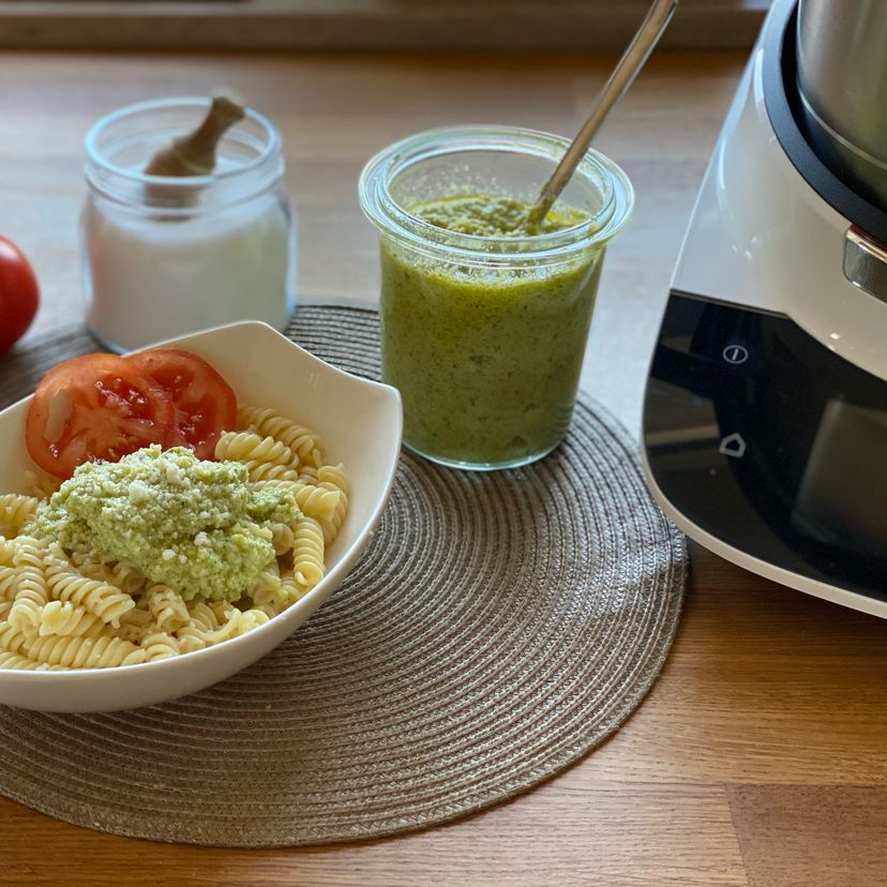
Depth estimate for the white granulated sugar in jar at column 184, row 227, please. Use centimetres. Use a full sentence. The white granulated sugar in jar at column 184, row 227 has a depth from the camera of 75.8 centimetres.
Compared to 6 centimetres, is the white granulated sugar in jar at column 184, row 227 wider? yes
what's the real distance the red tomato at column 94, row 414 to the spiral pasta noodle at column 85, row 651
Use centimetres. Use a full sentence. As the crow flies, the red tomato at column 94, row 414 to the spiral pasta noodle at column 85, row 651 is 11.0 centimetres.
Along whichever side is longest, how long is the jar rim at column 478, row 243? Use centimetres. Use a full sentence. Measured end to end, the jar rim at column 478, row 243 is approximately 10.9 centimetres.
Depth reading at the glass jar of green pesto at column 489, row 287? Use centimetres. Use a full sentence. The estimated depth of the glass jar of green pesto at column 489, row 287 from the camera is 67.7 centimetres.
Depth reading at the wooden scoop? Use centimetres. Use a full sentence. The photo places the wooden scoop at a depth of 76.8 centimetres.
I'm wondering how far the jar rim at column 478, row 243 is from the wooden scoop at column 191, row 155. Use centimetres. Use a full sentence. distance from the wooden scoop at column 191, row 155 to the jar rim at column 478, row 243 is roughly 17.1 centimetres
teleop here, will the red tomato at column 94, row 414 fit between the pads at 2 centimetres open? no
